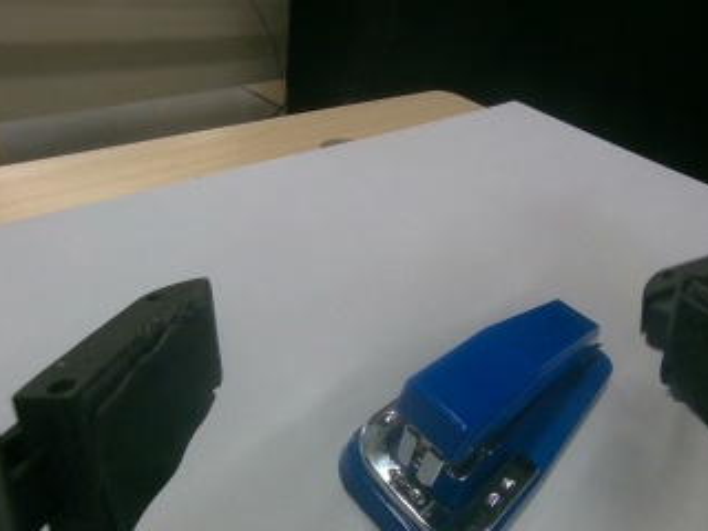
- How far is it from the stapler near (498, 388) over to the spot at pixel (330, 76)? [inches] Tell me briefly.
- The straight-line distance between the stapler near (498, 388) and the spot at pixel (330, 76) is 51.2in.
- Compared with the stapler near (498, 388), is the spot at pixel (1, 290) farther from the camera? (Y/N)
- Y
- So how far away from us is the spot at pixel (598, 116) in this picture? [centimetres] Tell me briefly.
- From the viewpoint of this photo, the spot at pixel (598, 116) is 77.7cm away.
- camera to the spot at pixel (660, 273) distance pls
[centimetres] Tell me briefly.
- From where the picture was taken, the spot at pixel (660, 273) is about 15.8cm away.
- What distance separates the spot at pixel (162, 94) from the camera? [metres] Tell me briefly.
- The range from the camera to the spot at pixel (162, 94) is 1.456m.
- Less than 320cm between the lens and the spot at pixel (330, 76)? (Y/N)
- Y
